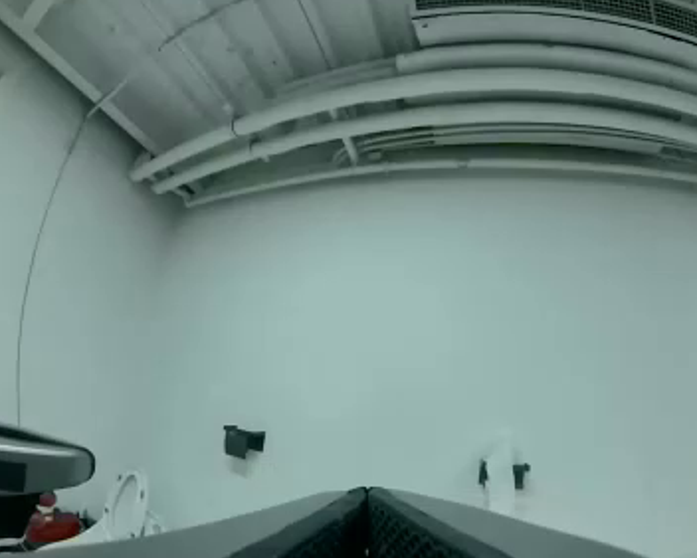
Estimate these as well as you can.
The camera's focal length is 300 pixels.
**Does the point at (505, 448) or the point at (418, 371) sit farther from the camera? Tell me briefly.**
The point at (418, 371) is deeper.

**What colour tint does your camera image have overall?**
A pale green-blue tint

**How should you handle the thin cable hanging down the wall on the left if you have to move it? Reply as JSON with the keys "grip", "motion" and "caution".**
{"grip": "light pinch", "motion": "slow and gentle, leaving slack", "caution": "don't pull hard, as it runs up to the ceiling"}

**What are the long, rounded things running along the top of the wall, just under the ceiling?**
Pale pipes

**what depth is the point at (501, 475) at
Tell me briefly.**
I'd say 0.80 m.

**Is the point at (527, 347) nearer the camera than the point at (117, 376), or is it the reverse? Tell me briefly.**
That would be the point at (527, 347).

